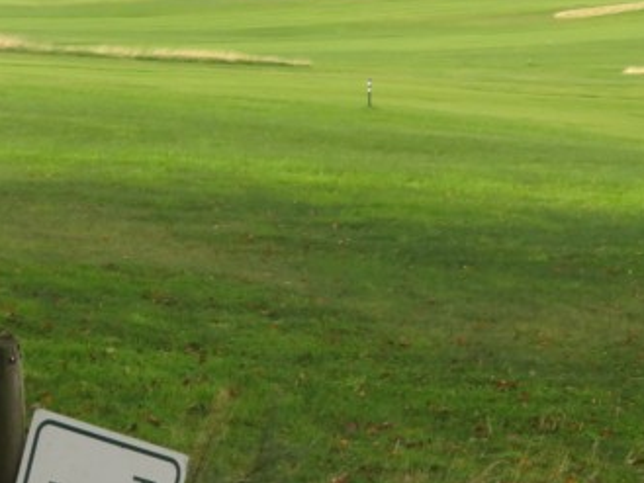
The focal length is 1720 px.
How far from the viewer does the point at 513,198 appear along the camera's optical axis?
24.9 m

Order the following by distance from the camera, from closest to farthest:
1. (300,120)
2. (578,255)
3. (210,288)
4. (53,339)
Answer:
(53,339) → (210,288) → (578,255) → (300,120)

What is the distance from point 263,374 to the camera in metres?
13.8

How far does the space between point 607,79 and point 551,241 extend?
4213 cm

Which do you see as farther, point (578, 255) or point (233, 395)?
point (578, 255)

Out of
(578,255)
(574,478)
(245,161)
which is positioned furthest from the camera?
(245,161)

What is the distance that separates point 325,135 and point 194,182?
293 inches

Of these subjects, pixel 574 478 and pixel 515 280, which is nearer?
pixel 574 478

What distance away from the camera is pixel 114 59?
5461cm

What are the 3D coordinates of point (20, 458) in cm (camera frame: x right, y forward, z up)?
(-96, 547, -69)

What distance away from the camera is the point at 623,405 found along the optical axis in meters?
13.7

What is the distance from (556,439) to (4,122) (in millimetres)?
19602

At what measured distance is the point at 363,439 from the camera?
12313mm

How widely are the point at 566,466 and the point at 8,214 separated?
10.9m

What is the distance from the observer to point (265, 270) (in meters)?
18.3

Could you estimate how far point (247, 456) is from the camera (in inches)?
425

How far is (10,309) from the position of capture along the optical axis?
15206mm

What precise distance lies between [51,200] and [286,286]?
5770 millimetres

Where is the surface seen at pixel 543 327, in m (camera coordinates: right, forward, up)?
(2.11, 16.44, -0.82)

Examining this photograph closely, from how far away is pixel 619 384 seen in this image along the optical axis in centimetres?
1446

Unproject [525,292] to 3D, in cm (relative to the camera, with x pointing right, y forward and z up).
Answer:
(214, 1811, -54)

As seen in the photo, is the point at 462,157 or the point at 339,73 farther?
the point at 339,73

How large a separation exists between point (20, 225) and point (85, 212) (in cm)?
149
